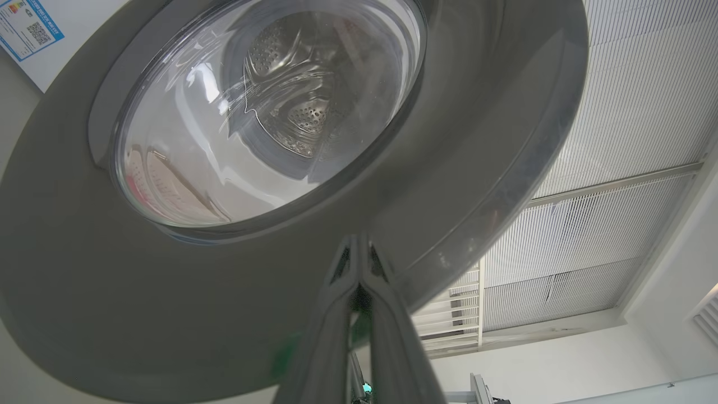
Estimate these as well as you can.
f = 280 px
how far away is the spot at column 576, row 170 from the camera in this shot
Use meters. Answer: ~1.804 meters.
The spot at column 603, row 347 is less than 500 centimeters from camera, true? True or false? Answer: True.
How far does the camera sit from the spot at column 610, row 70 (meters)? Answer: ~1.439 meters.
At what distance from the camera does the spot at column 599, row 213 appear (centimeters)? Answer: ~200.9 centimeters.
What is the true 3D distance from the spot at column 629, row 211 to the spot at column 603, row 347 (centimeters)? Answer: ~139.3 centimeters.
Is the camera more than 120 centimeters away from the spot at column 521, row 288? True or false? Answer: True.
